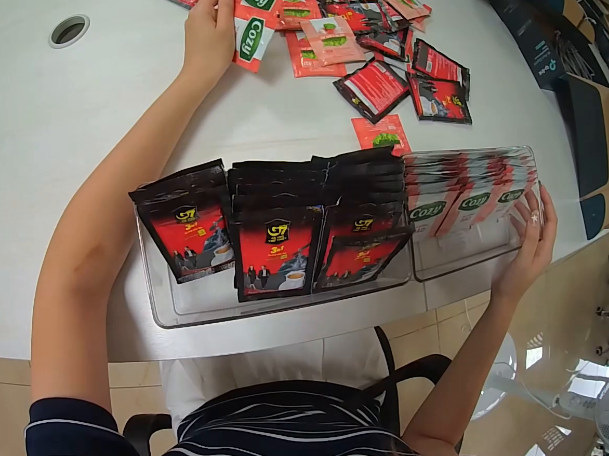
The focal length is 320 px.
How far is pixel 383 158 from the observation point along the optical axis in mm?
233

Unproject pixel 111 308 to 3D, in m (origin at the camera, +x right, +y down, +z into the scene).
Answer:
(-0.179, 0.079, 0.255)

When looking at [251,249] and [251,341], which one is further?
[251,341]

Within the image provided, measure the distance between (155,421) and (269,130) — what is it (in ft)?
1.635

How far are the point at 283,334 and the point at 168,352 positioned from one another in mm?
112

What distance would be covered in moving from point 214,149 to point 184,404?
38.7cm

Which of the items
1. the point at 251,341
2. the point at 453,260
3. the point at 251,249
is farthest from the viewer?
the point at 453,260

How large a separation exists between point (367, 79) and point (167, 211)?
0.275 meters

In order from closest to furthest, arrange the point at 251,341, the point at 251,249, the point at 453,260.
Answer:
the point at 251,249, the point at 251,341, the point at 453,260

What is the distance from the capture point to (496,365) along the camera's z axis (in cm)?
114.3

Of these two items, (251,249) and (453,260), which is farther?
(453,260)

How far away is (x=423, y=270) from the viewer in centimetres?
32.8

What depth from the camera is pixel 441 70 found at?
0.379 metres

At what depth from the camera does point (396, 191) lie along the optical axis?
241 mm

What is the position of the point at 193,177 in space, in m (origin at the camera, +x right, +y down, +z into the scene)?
(-0.072, -0.033, 0.198)

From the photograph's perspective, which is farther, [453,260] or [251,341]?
[453,260]

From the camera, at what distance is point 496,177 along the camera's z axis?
0.944 ft

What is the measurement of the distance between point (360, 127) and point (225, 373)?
0.392 m

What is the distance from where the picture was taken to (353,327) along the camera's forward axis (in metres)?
0.309

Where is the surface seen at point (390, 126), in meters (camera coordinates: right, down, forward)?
(0.100, -0.114, 0.343)

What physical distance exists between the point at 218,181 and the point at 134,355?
0.630ft

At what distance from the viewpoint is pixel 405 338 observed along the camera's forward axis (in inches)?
42.42

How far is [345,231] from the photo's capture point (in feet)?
0.791
